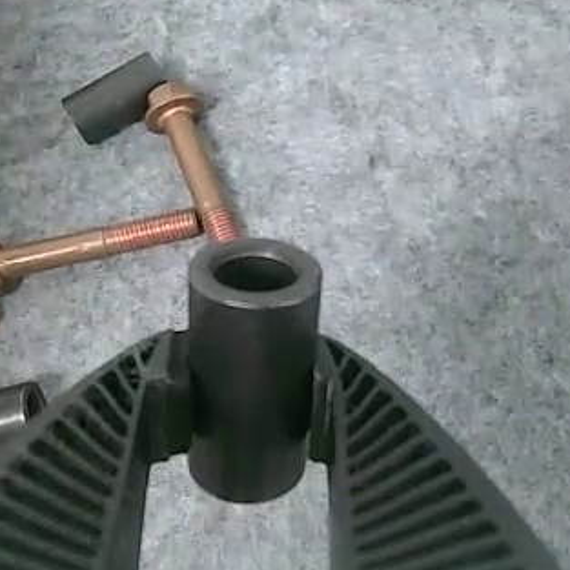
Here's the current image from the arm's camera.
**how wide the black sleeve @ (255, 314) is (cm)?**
1.9 cm

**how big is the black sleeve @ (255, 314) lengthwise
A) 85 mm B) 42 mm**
B)

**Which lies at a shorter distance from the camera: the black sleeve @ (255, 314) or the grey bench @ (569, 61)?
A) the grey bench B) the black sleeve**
B)

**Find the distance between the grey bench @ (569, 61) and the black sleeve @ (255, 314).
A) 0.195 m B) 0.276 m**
A)

